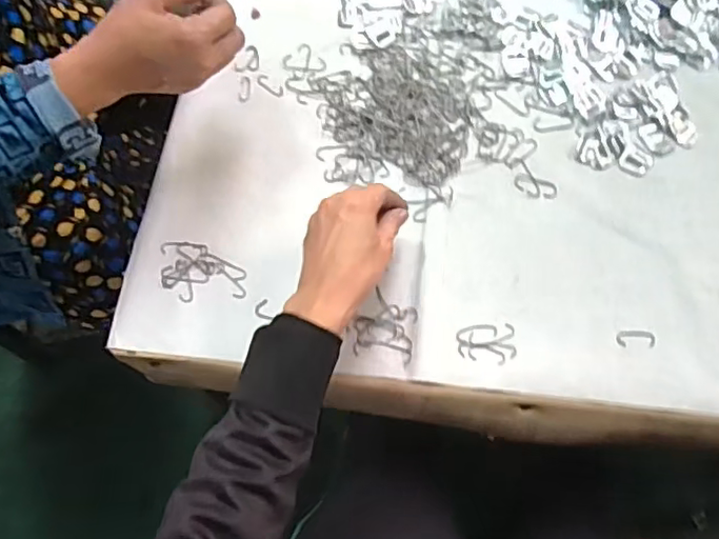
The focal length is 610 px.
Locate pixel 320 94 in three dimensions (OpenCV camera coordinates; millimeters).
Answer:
(-39, -178, 621)

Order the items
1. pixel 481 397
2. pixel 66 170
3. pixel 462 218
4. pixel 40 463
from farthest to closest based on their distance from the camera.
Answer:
pixel 40 463, pixel 66 170, pixel 462 218, pixel 481 397

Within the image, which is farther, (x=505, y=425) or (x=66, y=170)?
(x=66, y=170)

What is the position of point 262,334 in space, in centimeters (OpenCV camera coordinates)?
(-6.9, 4.7, 44.2)

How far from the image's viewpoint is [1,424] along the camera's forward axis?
130.0 cm

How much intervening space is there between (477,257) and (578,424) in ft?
0.55

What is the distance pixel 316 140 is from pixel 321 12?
0.16 m

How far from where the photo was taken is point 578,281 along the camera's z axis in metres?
0.55

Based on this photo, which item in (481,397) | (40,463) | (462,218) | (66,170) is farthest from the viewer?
(40,463)

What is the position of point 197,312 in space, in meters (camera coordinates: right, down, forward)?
(-0.140, 0.037, 0.533)

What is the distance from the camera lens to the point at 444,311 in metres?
0.54

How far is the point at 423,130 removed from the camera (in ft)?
1.97

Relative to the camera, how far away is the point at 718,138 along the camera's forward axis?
60.8 centimetres

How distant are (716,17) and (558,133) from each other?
23.5 cm

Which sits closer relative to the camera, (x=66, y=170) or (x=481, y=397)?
(x=481, y=397)

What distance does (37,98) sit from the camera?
17.58 inches

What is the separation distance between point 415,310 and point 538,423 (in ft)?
0.47

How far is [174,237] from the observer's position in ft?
1.83

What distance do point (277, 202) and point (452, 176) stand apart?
0.551ft

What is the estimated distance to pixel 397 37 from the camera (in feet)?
2.12

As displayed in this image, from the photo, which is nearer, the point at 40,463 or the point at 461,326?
the point at 461,326

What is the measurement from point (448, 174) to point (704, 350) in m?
0.28

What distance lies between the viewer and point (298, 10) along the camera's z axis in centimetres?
66.2
